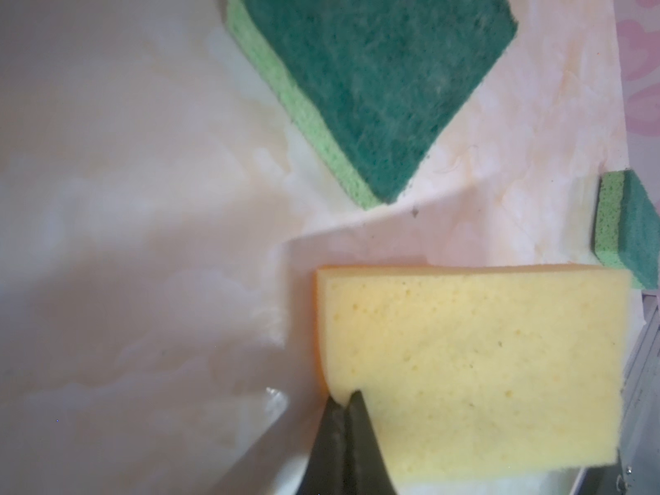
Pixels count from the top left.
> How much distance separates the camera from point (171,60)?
7.7 cm
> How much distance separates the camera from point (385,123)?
9.0 cm
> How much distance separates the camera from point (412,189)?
12.2 cm
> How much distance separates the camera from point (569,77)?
19.9 cm
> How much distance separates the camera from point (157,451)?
7.8 cm
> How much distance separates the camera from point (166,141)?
7.7 cm
